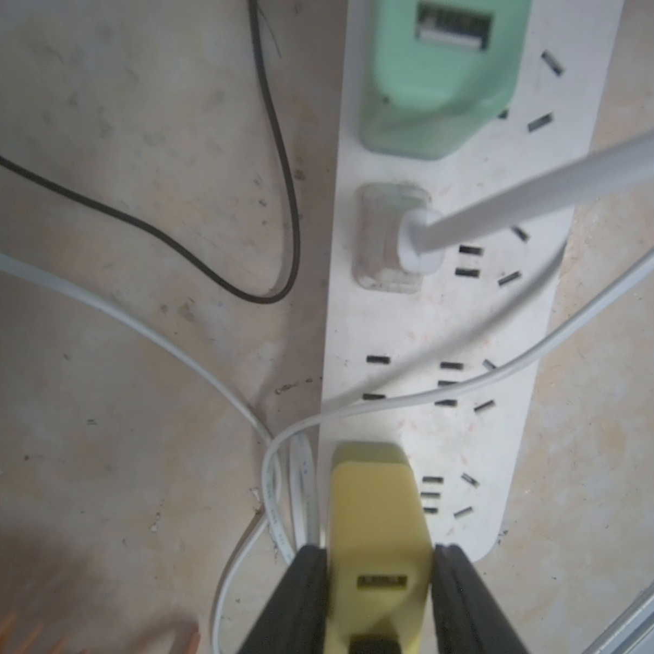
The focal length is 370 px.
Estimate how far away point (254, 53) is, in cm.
11.0
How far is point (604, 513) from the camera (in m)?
0.174
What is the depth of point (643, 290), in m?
0.145
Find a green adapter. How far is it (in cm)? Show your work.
Location: (449, 46)
Edge pixels: (370, 65), (515, 84)
Size in the image = √((515 - 370)² + (84 - 65)²) = 146 px
Physical size ≈ 2.5 cm
Depth = focal length × physical size / size in the image = 370 × 2.5 / 146 = 6.3 cm
